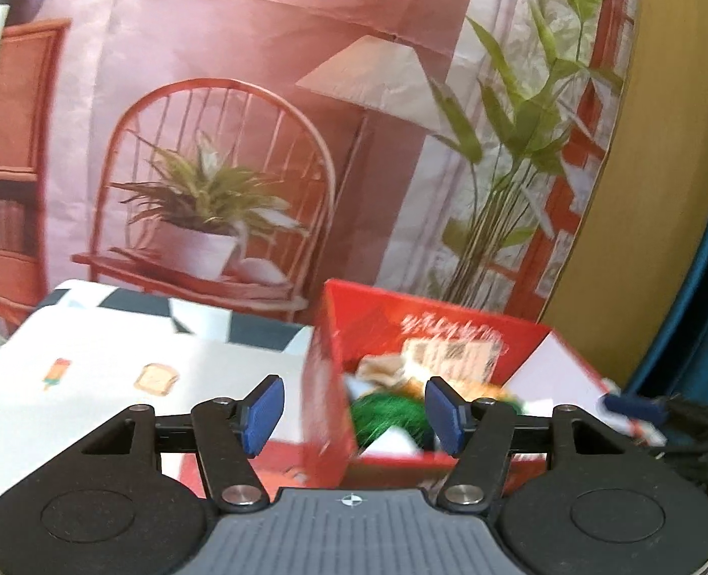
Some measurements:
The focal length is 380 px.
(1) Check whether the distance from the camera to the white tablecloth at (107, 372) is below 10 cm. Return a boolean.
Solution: False
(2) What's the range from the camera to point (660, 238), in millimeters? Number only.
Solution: 643
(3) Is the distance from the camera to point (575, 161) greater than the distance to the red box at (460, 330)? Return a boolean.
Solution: True
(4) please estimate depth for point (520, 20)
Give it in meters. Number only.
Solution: 0.468
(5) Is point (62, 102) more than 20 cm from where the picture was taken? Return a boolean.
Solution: True
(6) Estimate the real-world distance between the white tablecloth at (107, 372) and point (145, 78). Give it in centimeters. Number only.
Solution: 43.5
